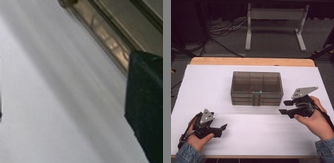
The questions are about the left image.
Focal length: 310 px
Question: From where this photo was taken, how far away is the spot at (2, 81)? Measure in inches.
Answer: approximately 8.5 inches

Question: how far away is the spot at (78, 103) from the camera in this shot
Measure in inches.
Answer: approximately 8.5 inches

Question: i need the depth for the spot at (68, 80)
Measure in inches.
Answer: approximately 8.7 inches

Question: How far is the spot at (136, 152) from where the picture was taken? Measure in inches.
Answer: approximately 8.2 inches

